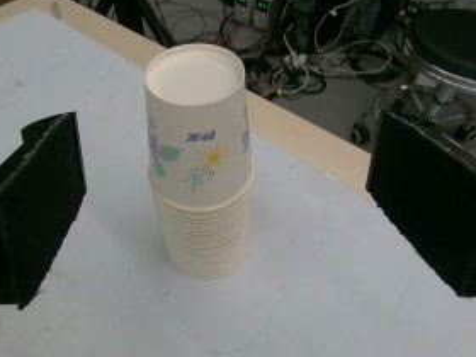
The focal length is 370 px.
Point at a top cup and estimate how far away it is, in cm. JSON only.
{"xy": [198, 128], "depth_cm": 18.8}
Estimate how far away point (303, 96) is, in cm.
146.6
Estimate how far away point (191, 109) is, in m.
0.181
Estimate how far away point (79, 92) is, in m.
0.476
